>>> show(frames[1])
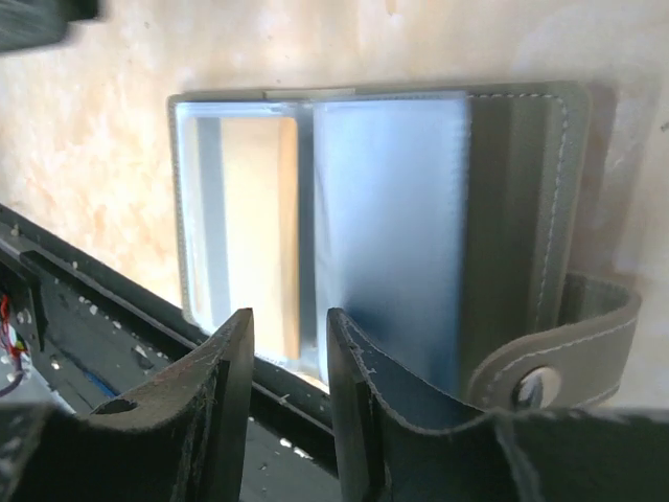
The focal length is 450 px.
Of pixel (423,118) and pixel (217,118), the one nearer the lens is pixel (423,118).
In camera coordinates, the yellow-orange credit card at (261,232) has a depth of six inches.
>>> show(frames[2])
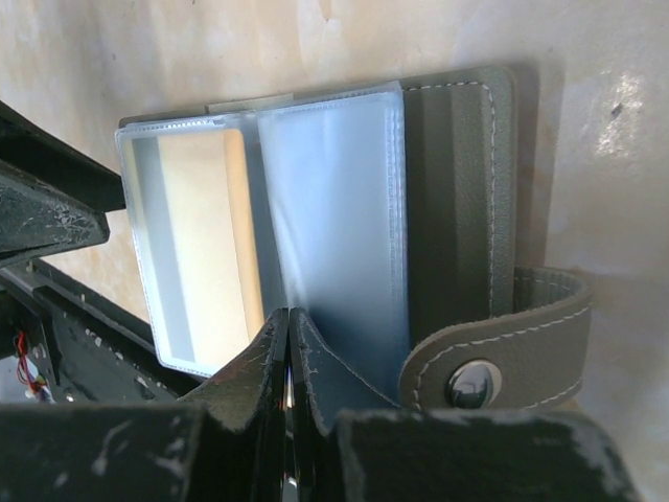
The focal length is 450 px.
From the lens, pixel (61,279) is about fourteen inches away.
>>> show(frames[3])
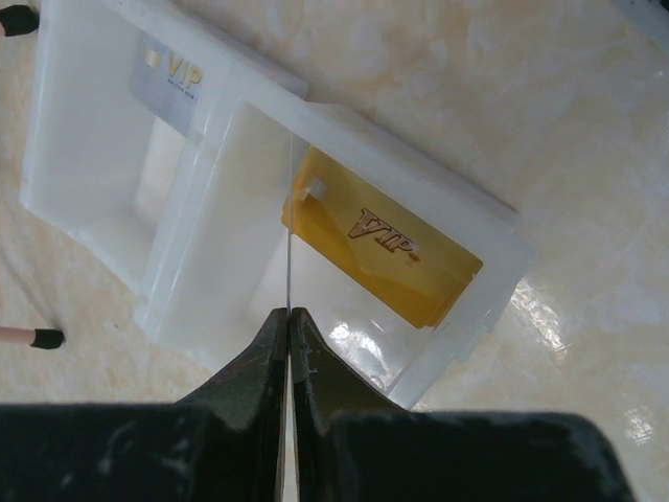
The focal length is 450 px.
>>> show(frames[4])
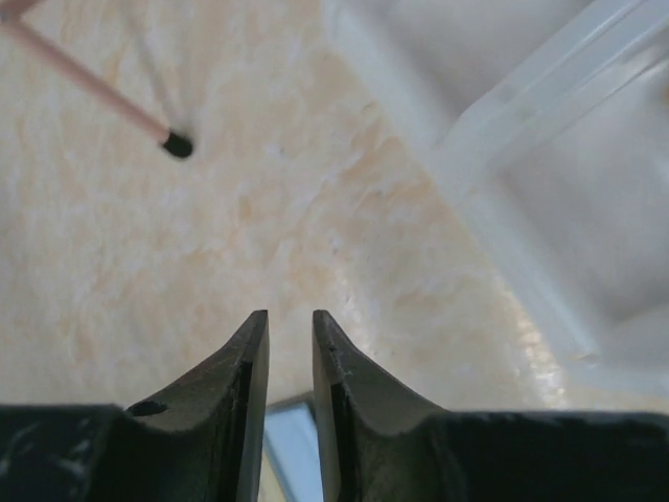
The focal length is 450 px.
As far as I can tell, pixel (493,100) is seven inches from the camera.
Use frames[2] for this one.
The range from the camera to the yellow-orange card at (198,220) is six inches.
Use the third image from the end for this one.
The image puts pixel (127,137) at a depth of six inches.
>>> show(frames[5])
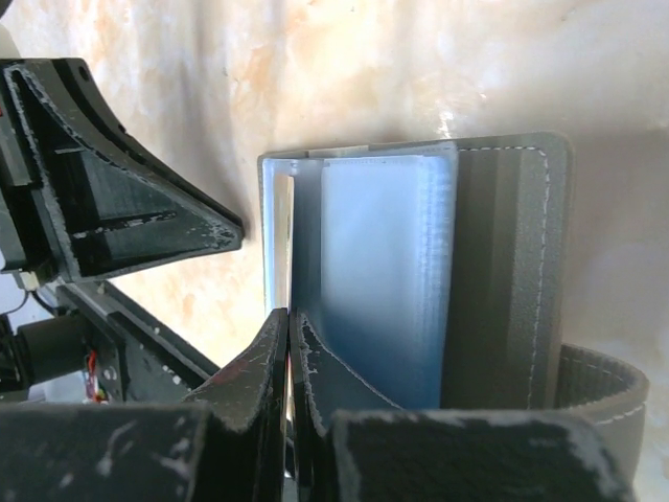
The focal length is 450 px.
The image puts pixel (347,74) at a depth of seven inches.
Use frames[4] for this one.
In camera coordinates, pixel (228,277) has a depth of fifteen inches.
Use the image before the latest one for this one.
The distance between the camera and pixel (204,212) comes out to fifteen inches.
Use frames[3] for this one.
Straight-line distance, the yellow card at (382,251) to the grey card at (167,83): six inches.
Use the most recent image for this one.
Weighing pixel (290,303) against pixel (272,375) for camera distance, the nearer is pixel (272,375).
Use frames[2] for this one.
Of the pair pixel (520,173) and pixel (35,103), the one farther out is pixel (35,103).
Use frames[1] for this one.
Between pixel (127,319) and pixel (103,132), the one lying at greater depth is pixel (127,319).
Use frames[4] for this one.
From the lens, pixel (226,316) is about fifteen inches away.
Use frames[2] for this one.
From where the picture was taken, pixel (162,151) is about six inches away.
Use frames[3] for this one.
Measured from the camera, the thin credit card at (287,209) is nine inches away.
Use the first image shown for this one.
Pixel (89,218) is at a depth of eleven inches.
